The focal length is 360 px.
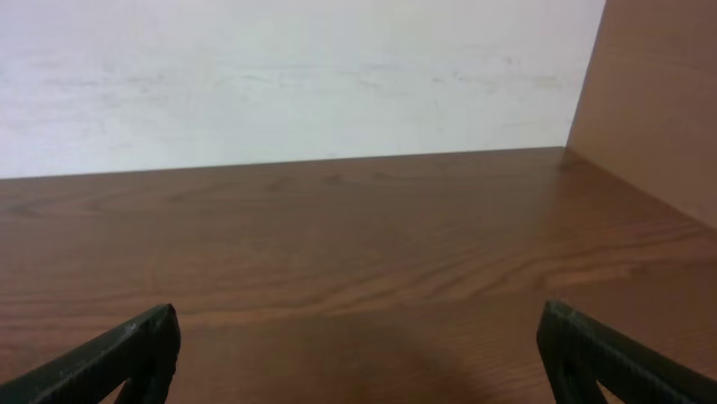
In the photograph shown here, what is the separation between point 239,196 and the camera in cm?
51.1

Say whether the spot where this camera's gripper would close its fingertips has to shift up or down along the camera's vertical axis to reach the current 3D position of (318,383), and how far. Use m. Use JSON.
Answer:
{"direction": "down", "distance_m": 0.100}

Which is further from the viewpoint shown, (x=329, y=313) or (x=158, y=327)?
(x=329, y=313)

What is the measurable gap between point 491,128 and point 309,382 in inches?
21.53

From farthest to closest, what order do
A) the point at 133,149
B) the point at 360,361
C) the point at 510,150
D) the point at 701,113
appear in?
the point at 510,150 > the point at 133,149 > the point at 701,113 > the point at 360,361

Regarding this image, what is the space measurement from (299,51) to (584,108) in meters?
0.510

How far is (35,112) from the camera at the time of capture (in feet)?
1.704

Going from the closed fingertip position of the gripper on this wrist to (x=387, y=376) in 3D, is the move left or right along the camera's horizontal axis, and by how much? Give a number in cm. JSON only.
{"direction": "right", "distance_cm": 2.4}

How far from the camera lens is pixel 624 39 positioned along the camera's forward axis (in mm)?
561

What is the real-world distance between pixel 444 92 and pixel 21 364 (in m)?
0.608

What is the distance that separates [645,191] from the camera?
541 mm

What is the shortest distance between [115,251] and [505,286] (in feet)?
1.366

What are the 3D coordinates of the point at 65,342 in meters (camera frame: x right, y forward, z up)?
(-0.237, 0.295, -0.117)

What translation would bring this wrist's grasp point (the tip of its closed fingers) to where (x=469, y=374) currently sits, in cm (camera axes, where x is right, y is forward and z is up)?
(8.7, 17.9, -9.7)

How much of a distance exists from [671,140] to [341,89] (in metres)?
0.480

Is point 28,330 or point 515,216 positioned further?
point 515,216

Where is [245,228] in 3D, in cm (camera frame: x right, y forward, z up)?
(-13.3, 44.3, -3.4)

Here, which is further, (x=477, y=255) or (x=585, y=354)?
(x=477, y=255)

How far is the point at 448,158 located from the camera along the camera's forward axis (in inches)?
25.10

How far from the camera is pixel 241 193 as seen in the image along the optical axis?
52.1cm

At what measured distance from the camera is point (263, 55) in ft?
1.760

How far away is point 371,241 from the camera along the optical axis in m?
0.422

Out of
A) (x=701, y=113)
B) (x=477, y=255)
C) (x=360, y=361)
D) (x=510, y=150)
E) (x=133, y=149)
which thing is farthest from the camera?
(x=510, y=150)

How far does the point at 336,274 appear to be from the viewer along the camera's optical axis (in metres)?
0.372

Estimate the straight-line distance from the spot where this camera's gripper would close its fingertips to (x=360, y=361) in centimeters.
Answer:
20.9

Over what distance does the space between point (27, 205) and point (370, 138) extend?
50.0 centimetres

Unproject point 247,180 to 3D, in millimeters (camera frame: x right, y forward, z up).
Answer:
(-166, 557, 31)
